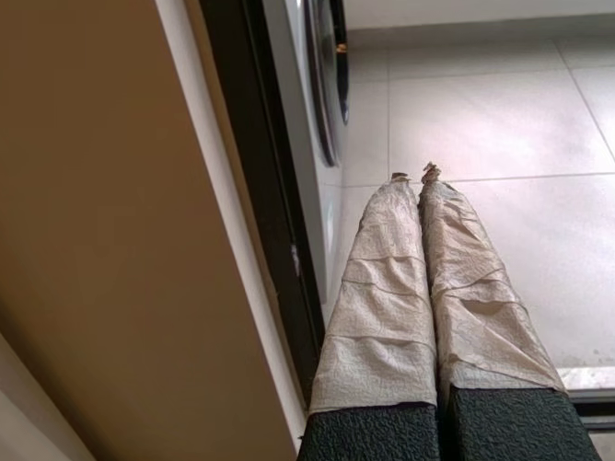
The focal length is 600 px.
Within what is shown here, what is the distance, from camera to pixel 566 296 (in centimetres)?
127.5

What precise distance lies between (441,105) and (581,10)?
2.281ft

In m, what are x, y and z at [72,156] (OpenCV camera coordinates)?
(-0.197, -0.062, 0.529)

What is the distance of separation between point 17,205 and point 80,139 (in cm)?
11.0

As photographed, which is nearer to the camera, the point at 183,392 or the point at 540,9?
the point at 183,392

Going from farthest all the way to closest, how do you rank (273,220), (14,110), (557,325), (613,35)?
(613,35) > (557,325) > (273,220) > (14,110)

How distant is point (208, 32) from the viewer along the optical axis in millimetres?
522

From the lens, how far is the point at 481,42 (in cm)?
207.2

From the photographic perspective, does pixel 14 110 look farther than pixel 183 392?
No

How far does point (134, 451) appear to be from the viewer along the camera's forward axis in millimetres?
917

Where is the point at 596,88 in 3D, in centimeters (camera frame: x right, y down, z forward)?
(90.1, -44.2, 178.6)

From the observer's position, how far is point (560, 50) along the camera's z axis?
6.447 feet

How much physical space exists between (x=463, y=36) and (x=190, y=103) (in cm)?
188.8

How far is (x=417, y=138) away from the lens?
1768mm

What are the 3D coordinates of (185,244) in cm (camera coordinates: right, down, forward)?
(-11.6, 1.4, 59.9)

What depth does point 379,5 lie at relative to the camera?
212.2 cm

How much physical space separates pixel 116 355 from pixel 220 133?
0.320m

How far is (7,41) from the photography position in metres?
0.457

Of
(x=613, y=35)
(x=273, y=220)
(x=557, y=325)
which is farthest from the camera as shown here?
(x=613, y=35)

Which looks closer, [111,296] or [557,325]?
[111,296]

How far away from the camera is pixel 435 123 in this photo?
1804 mm

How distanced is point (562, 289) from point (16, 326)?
107.0 centimetres

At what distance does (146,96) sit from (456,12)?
6.180ft
